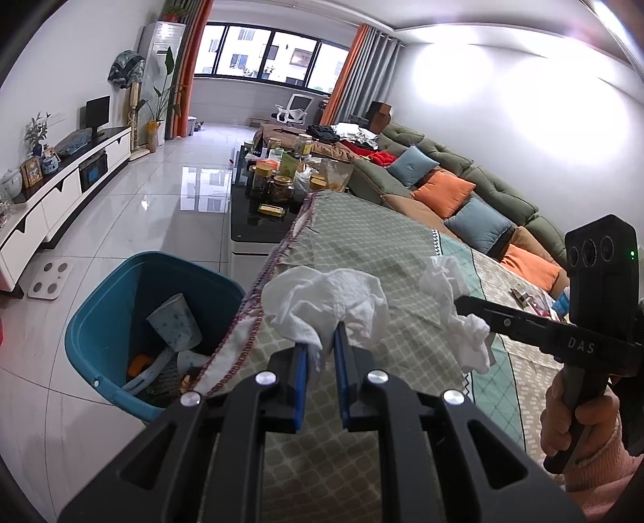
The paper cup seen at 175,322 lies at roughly 29.7 centimetres from the camera.
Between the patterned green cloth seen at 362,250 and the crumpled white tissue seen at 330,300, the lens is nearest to the crumpled white tissue.
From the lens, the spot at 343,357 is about 9.2 centimetres away.
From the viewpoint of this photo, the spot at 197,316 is 31.6 centimetres away.
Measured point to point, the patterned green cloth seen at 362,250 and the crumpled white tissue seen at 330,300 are 19.4 centimetres apart.
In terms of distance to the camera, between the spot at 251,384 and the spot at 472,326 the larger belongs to the spot at 472,326.
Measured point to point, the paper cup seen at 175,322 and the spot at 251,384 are 28.9 centimetres apart.
